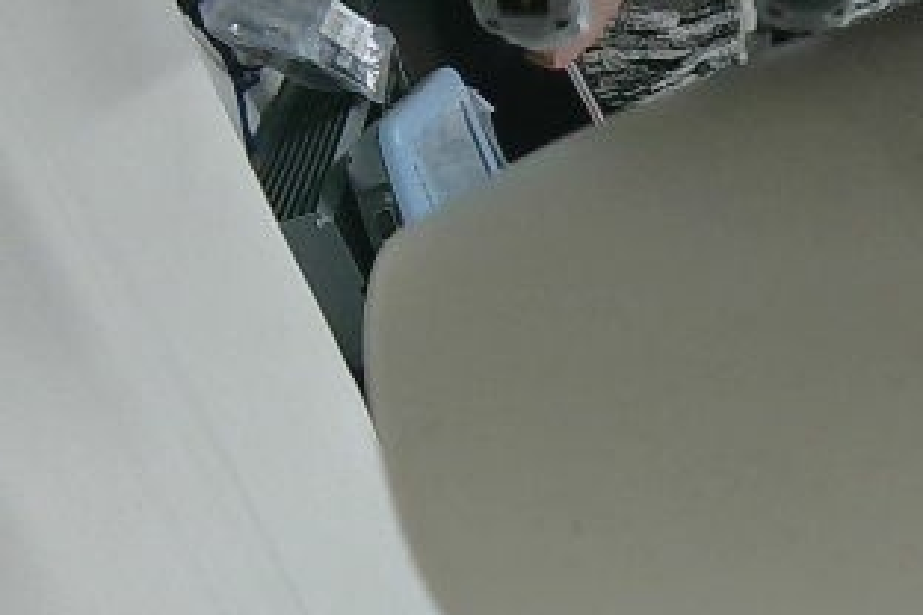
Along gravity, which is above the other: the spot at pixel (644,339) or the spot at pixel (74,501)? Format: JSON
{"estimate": "spot at pixel (644,339)"}
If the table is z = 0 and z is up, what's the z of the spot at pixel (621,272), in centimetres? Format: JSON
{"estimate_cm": 16.8}
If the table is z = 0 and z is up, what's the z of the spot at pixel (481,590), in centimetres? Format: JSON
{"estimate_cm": 14.5}
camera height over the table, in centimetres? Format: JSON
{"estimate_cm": 18.5}
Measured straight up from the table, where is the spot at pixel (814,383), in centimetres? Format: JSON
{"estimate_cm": 18.1}
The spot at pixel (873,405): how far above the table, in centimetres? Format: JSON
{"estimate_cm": 18.5}
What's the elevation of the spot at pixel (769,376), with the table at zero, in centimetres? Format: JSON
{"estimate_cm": 17.8}
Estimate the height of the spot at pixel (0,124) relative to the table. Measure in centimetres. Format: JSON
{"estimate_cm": 0.0}
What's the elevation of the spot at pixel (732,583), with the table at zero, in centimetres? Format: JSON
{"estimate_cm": 16.9}
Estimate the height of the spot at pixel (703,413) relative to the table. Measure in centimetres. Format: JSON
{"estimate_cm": 17.1}
